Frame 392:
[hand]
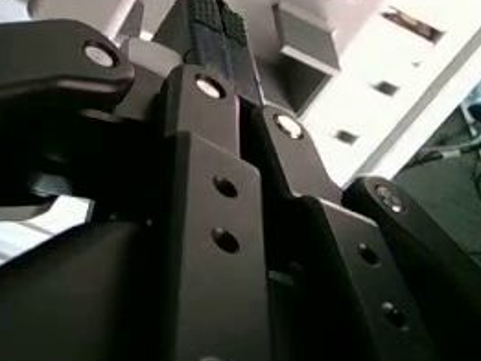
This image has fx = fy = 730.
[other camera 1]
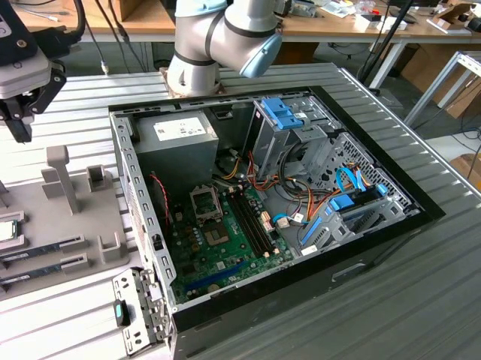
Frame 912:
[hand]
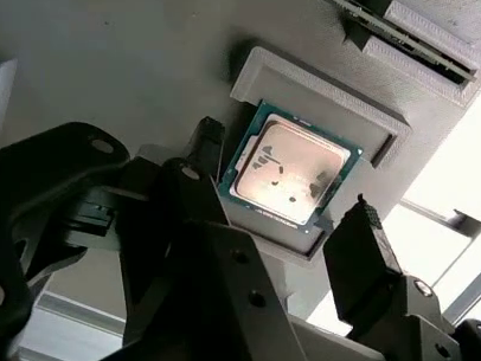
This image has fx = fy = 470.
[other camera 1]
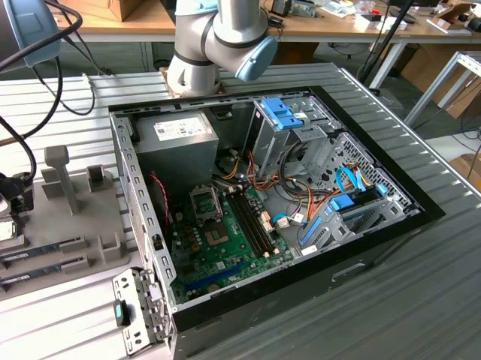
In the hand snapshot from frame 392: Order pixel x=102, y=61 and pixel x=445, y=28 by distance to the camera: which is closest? pixel x=102, y=61
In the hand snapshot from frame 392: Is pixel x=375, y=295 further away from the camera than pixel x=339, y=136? no
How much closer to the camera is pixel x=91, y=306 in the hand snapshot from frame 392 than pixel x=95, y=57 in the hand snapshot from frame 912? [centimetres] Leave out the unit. 8
